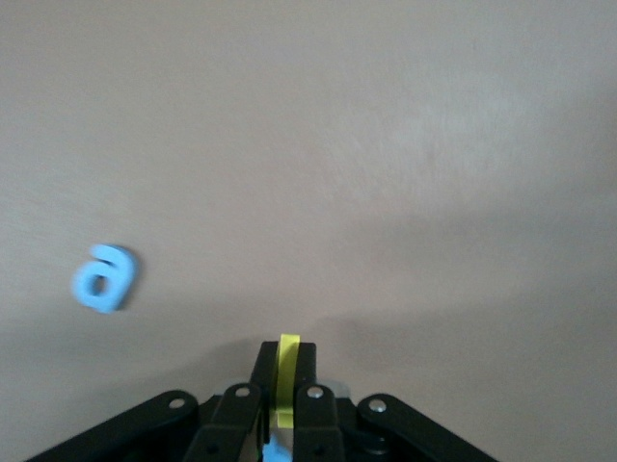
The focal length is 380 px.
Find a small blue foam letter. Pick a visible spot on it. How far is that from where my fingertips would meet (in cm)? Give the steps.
Where the fingertips would meet: pixel (287, 376), depth ≈ 16.4 cm
Small blue foam letter: pixel (114, 265), depth ≈ 19.2 cm
Forward = object depth - fingertip depth = 19.2 - 16.4 = 2.8 cm
Right of the fingertips ≈ -9.2 cm
Down from the fingertips ≈ -4.7 cm
Straight-line distance = √(forward² + right² + down²) = √(2.8² + (-9.2)² + (-4.7)²) = 10.7 cm
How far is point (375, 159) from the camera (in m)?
0.208
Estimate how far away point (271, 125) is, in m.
0.203
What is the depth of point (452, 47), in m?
0.210
